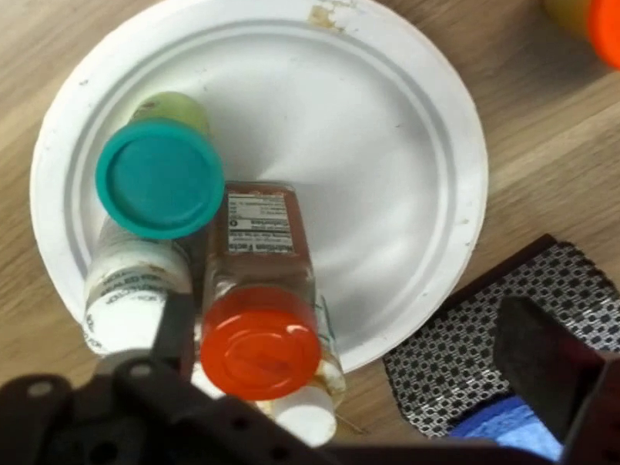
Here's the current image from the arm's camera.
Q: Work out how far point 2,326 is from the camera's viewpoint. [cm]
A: The depth of point 2,326 is 31 cm.
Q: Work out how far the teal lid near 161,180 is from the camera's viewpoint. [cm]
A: The depth of the teal lid near 161,180 is 22 cm.
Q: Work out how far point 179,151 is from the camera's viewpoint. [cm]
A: The depth of point 179,151 is 21 cm.
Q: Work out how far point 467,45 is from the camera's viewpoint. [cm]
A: The depth of point 467,45 is 26 cm.
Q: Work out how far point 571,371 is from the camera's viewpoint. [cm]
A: The depth of point 571,371 is 13 cm.
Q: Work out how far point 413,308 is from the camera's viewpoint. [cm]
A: The depth of point 413,308 is 31 cm.
